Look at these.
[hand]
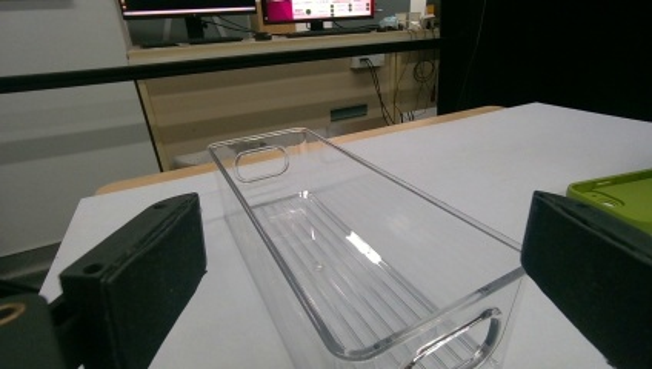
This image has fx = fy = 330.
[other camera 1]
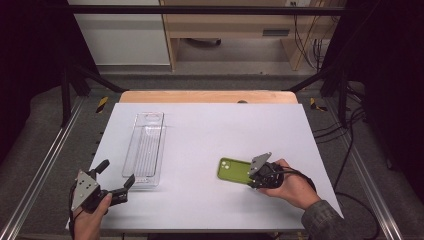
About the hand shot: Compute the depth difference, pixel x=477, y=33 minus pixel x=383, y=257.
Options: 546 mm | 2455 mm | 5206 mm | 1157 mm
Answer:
1157 mm
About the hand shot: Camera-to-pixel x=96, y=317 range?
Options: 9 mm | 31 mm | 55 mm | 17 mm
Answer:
55 mm
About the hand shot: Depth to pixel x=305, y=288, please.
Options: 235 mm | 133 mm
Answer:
235 mm
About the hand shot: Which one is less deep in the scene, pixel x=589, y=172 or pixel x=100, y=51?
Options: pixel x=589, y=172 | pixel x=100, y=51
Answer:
pixel x=589, y=172
